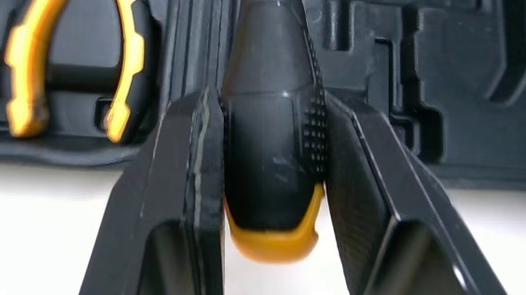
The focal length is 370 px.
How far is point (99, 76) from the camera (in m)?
0.134
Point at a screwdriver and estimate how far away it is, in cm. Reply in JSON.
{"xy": [272, 91], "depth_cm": 8.2}
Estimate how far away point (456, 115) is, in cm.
14.0
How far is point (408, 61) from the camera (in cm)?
14.6
